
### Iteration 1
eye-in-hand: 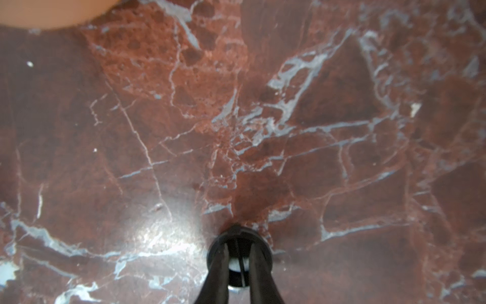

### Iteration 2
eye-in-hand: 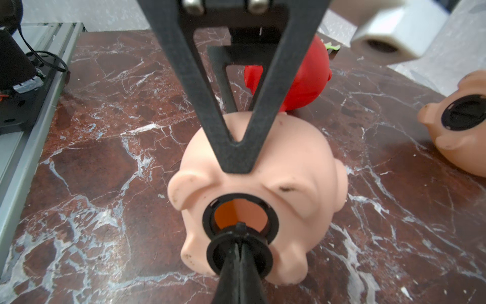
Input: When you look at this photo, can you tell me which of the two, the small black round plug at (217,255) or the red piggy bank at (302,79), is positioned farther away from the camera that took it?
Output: The red piggy bank.
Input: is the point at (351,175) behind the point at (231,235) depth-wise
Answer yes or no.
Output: Yes.
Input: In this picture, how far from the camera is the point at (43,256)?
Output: ~5.4 inches.
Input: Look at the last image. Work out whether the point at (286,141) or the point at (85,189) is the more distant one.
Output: The point at (85,189).
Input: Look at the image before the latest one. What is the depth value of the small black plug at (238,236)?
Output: ~3.7 inches.
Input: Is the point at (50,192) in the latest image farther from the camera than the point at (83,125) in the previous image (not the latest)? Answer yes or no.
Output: Yes.
